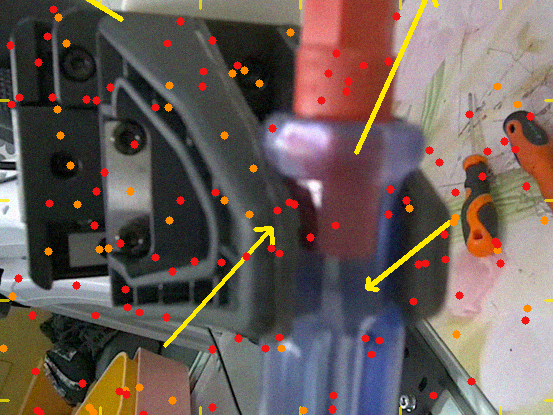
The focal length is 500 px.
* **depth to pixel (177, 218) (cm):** 12
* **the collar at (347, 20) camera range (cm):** 6
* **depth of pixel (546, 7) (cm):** 40
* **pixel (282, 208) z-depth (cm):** 6
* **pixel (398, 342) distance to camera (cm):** 7
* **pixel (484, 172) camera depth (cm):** 39
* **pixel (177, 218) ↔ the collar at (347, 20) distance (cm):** 7
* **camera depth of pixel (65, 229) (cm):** 14
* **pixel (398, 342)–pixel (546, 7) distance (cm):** 42
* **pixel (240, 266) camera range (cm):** 6
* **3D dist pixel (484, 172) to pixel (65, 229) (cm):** 34
